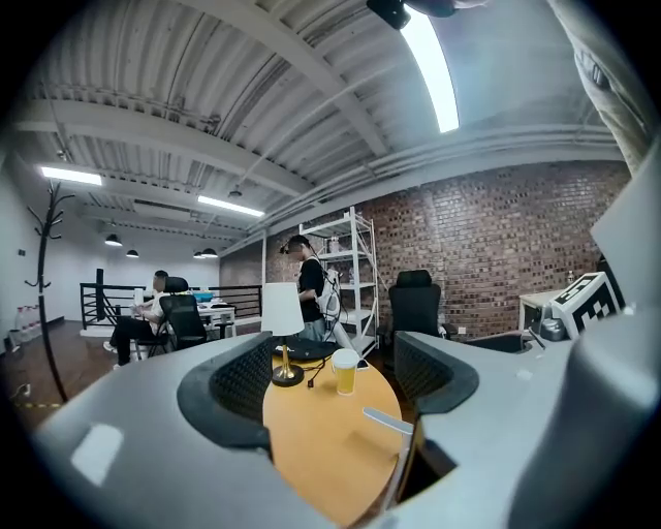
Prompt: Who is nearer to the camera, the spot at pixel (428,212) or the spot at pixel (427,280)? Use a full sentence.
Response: Checking the spot at pixel (428,212) against the spot at pixel (427,280), the one with less depth is the spot at pixel (427,280).

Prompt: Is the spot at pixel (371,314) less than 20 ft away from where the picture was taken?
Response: yes

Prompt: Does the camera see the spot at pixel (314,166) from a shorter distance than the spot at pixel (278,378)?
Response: no

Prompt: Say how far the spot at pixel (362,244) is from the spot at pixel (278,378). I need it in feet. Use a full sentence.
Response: The spot at pixel (362,244) and the spot at pixel (278,378) are 5.5 ft apart.

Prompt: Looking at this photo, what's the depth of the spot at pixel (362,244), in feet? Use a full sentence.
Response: The distance between the camera and the spot at pixel (362,244) comes out to 6.2 ft.

